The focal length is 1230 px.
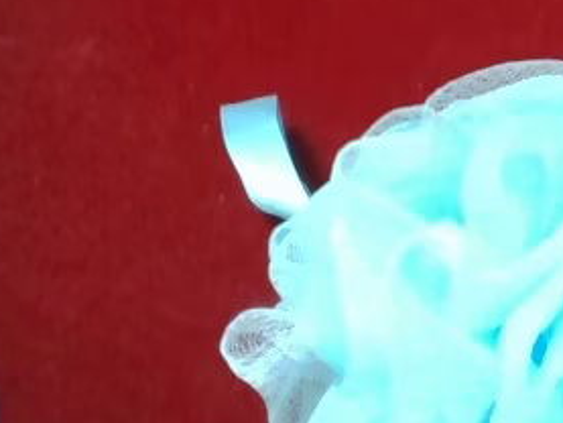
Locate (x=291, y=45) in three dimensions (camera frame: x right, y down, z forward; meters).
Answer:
(0.003, -0.051, 0.381)

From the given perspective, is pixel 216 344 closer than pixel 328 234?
No

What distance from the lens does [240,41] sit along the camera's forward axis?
15.06 inches

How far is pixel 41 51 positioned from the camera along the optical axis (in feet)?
1.274

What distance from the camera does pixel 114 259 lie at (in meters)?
0.380

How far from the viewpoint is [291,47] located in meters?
0.381

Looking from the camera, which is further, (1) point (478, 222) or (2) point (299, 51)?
(2) point (299, 51)

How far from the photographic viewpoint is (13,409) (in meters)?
0.378

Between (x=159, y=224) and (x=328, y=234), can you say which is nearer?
(x=328, y=234)

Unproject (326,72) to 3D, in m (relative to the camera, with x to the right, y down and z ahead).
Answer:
(0.013, -0.043, 0.379)

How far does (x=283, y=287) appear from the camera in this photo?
0.304 metres

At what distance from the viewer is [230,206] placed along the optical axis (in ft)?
1.240

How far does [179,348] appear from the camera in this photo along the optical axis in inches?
14.77

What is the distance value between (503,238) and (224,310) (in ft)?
0.440

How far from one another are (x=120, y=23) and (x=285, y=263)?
0.120 meters

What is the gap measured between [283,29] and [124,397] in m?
0.119

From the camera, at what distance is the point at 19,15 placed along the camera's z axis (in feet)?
1.279

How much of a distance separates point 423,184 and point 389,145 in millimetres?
12

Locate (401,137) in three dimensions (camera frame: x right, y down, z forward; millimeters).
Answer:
(26, -16, 274)

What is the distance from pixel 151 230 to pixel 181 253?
0.038 ft

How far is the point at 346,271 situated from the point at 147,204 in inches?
4.67
